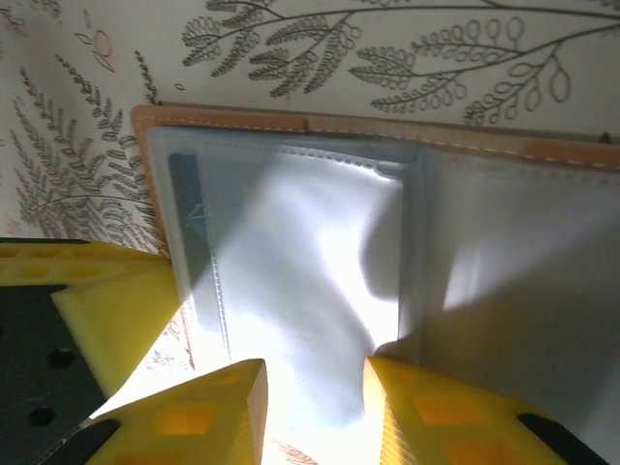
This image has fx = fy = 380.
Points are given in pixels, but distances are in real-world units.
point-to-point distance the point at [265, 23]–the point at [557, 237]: 7.3 cm
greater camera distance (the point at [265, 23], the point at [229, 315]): the point at [229, 315]
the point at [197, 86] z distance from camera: 10.0 cm
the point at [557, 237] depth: 6.4 cm
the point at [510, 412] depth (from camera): 6.3 cm
